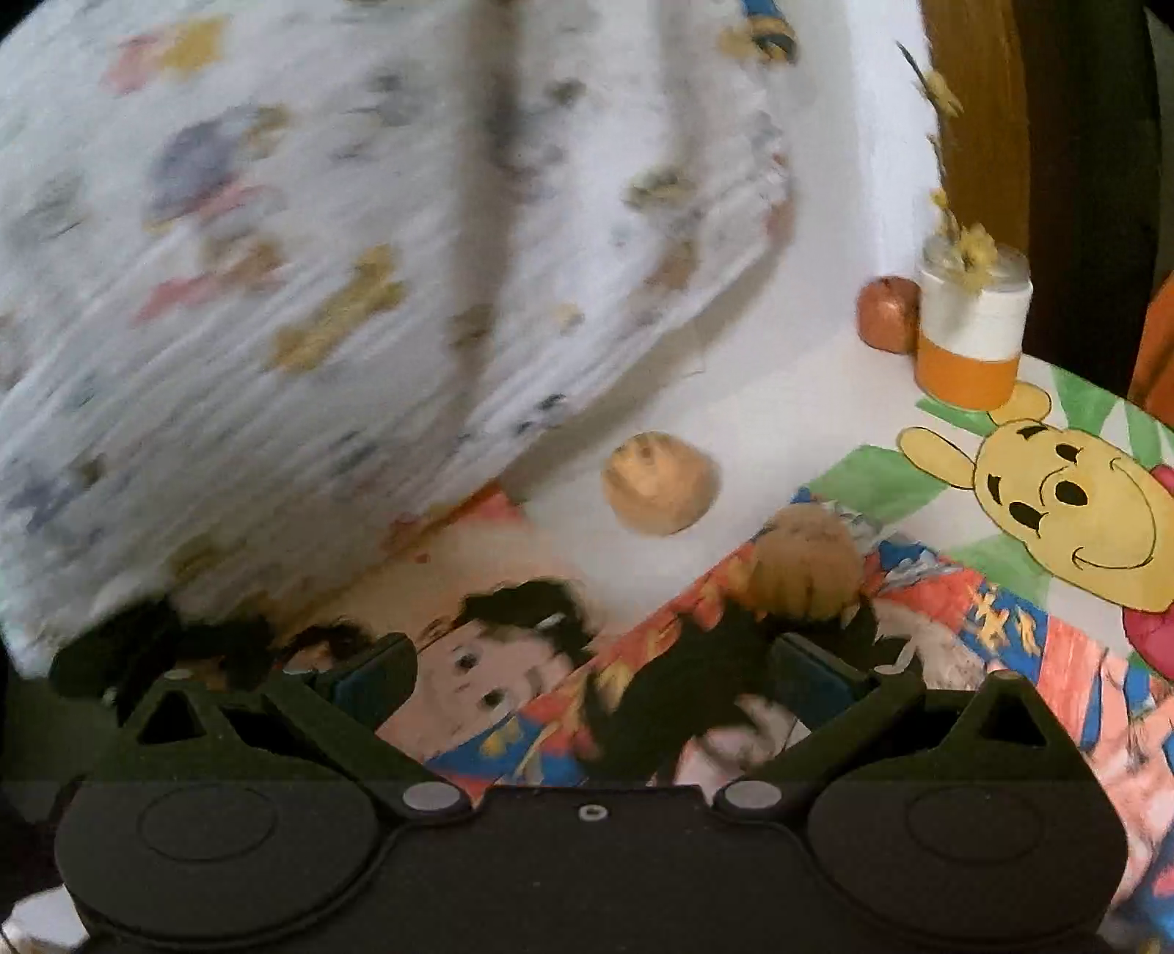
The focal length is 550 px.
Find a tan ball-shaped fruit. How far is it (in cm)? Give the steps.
Location: (658, 481)
Edges: (620, 446), (695, 521)
Span in the image = √((695 - 620)² + (521 - 446)²) = 106 px
Physical span ≈ 5.5 cm
Depth = focal length × physical span / span in the image = 550 × 5.5 / 106 = 28.5 cm
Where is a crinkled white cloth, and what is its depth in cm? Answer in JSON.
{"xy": [320, 256], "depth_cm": 18.9}
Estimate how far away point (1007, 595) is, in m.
0.194
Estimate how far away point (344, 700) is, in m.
0.087
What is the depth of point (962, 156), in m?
0.276
